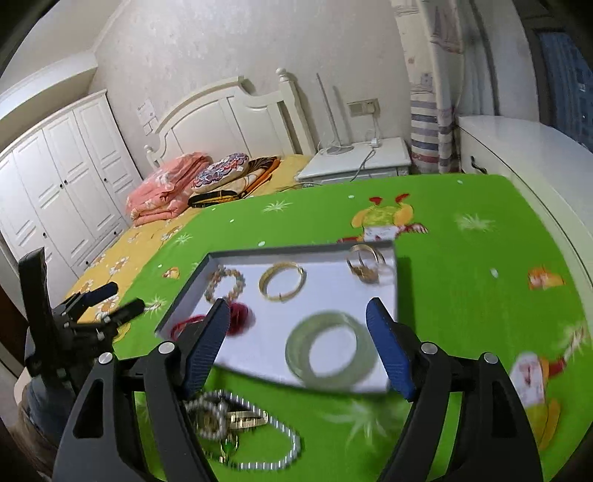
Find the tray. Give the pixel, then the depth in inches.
(208, 265), 14 in
